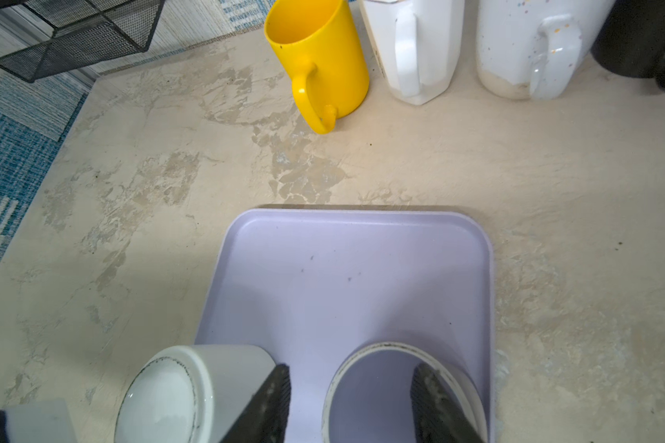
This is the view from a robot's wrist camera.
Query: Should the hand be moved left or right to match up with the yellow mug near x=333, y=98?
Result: For the yellow mug, it's left.
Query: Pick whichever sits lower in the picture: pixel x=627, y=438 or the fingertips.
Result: Pixel x=627, y=438 is lower in the picture.
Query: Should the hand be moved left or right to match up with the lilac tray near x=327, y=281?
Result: For the lilac tray, it's left.
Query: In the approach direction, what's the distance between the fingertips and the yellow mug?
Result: The yellow mug is 9.6 inches ahead.
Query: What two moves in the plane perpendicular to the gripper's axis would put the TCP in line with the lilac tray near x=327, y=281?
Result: It's 0.8 inches to the left and 2.6 inches down in the gripper's frame.
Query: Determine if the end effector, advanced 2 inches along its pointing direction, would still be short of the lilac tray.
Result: Yes
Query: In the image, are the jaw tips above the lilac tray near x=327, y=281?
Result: No.
